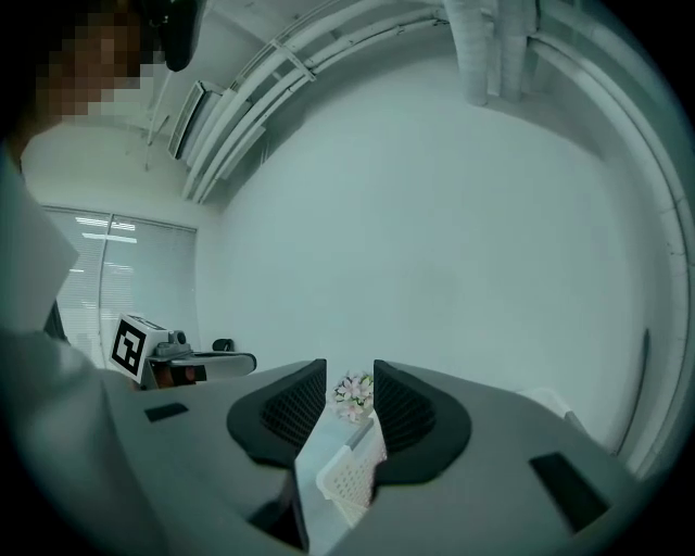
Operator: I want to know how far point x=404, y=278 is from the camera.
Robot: 61.1 centimetres.
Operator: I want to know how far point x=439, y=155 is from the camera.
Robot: 53.2 centimetres.
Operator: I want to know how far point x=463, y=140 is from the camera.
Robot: 47.5 centimetres.
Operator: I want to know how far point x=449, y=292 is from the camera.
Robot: 52.4 centimetres.
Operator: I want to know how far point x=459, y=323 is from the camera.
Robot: 49.9 centimetres.
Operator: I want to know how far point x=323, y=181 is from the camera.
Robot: 85.6 centimetres.
